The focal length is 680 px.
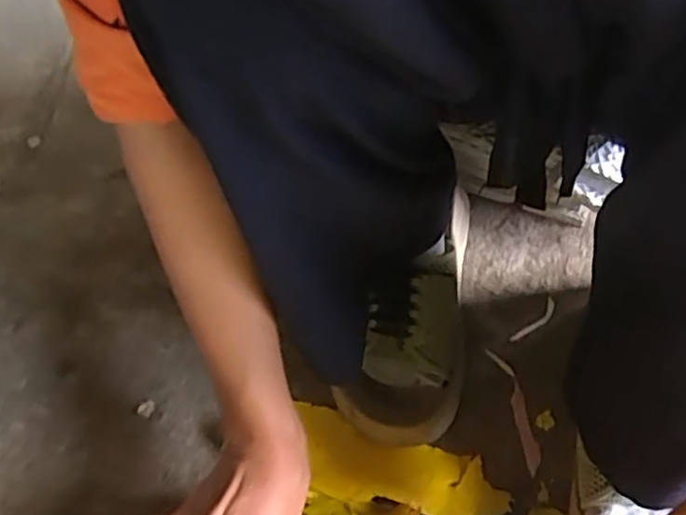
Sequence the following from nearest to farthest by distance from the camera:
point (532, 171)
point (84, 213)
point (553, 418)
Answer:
1. point (532, 171)
2. point (553, 418)
3. point (84, 213)

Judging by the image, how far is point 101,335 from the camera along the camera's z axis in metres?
0.64

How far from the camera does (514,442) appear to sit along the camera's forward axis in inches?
19.78

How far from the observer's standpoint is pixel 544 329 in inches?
21.32

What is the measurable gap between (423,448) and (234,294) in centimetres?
21.4

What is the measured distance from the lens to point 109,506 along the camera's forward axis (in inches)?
21.68

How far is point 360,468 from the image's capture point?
0.51 m

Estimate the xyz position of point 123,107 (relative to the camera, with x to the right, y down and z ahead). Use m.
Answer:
(-0.092, -0.064, 0.324)

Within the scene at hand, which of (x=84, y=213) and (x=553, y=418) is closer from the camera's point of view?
(x=553, y=418)

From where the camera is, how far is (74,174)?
2.534ft

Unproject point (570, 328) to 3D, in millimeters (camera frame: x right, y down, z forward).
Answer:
(188, 59, 534)

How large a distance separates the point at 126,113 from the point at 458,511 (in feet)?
1.11

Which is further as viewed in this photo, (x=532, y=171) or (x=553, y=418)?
(x=553, y=418)

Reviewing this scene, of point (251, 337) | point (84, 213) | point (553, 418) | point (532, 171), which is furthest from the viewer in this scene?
point (84, 213)

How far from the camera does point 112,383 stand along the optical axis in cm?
60.9

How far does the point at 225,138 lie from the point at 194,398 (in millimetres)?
367

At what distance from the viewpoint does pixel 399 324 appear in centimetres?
50.8

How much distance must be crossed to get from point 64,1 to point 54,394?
397mm

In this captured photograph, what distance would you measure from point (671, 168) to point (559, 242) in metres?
0.34

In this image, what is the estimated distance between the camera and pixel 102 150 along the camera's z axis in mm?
783

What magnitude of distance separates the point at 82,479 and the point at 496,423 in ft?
1.06

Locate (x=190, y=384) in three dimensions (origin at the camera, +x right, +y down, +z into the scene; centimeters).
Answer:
(-12.1, 10.7, 59.2)
